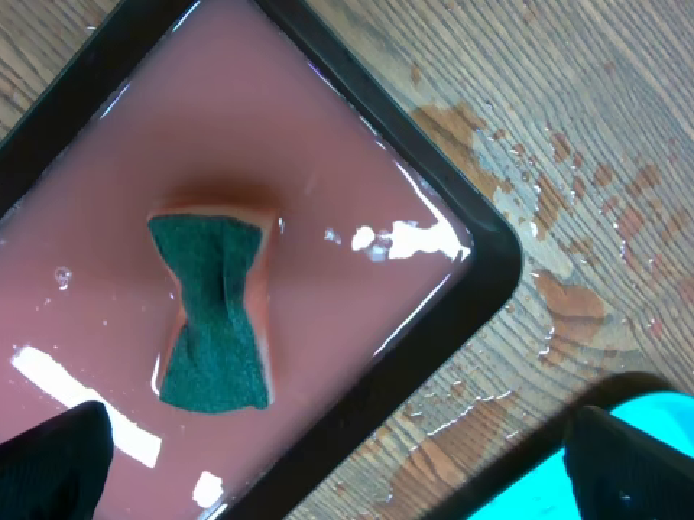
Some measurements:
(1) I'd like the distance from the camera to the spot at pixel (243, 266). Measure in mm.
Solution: Approx. 196 millimetres
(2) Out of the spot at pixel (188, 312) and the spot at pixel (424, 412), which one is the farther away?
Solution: The spot at pixel (424, 412)
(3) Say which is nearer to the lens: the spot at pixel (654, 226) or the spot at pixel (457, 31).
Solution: The spot at pixel (457, 31)
